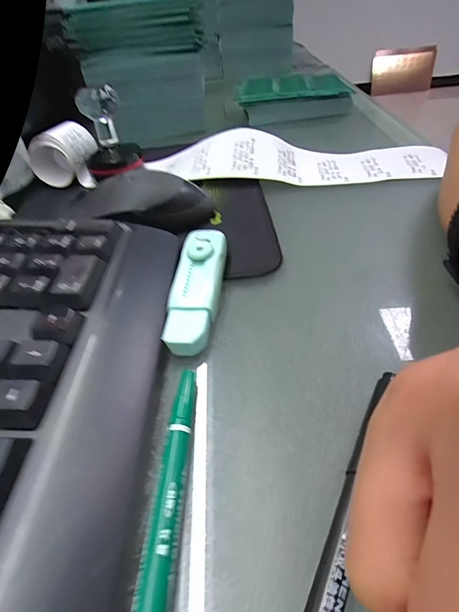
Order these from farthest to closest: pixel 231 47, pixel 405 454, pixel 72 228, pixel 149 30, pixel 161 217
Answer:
pixel 231 47
pixel 149 30
pixel 161 217
pixel 72 228
pixel 405 454

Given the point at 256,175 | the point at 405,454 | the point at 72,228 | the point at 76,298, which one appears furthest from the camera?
the point at 256,175

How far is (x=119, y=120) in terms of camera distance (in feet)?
1.37

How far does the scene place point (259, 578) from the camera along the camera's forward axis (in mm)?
536

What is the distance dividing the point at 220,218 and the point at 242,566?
55.2 centimetres

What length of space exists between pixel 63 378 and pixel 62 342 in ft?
0.06

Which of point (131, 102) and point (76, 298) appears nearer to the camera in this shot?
point (76, 298)

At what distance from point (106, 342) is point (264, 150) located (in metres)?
0.23

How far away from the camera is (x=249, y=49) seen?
62.5 cm

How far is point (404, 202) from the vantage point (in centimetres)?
29.1

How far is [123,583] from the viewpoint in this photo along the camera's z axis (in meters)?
0.10

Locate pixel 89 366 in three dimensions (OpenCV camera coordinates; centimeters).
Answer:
(-5.9, 2.5, 14.6)

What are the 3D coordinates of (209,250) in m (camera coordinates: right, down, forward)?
(-0.012, -0.032, 0.203)

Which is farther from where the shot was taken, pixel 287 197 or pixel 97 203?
pixel 287 197

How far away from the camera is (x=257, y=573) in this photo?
21.24 inches

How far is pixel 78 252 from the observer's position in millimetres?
189

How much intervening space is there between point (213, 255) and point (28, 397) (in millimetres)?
118

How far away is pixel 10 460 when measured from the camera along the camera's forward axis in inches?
4.35

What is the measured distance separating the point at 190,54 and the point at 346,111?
19.3 cm

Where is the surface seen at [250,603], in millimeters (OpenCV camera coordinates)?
(32, 445, 517)

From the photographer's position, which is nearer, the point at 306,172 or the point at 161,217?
the point at 161,217

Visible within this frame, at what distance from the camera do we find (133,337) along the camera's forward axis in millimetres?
162

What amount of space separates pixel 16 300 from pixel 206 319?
91 millimetres
